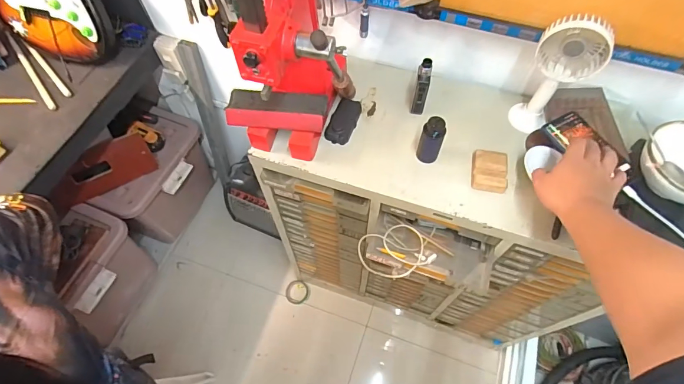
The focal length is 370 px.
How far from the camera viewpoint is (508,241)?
0.683 meters

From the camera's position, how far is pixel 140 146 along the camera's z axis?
1.265 m

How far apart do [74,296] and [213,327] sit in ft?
1.600

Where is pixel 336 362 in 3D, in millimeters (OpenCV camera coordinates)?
(-18, 627, 1354)

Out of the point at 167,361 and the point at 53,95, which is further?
the point at 167,361

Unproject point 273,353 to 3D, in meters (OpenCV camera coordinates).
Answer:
(-0.253, 0.601, 1.370)

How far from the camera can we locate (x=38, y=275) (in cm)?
62.3

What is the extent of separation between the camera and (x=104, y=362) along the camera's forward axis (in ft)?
2.215

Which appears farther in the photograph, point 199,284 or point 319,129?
point 199,284

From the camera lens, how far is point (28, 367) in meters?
0.494

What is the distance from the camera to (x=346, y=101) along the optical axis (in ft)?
2.596

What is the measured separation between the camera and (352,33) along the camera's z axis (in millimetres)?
860

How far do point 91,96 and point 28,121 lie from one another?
16.0cm

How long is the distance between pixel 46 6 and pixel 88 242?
66.7 centimetres

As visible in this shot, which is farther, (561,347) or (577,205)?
(561,347)

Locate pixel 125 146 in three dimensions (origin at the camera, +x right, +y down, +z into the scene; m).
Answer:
(-0.725, -0.151, 1.238)

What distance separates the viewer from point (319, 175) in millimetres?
717

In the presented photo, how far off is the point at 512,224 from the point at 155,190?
115.7 cm

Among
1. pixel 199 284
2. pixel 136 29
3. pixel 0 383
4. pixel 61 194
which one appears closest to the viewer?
pixel 0 383

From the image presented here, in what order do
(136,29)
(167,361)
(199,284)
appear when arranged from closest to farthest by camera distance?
(136,29) < (167,361) < (199,284)

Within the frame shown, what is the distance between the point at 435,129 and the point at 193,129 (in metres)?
1.038

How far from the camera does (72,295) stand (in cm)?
109.4

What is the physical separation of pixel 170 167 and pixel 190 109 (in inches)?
8.82
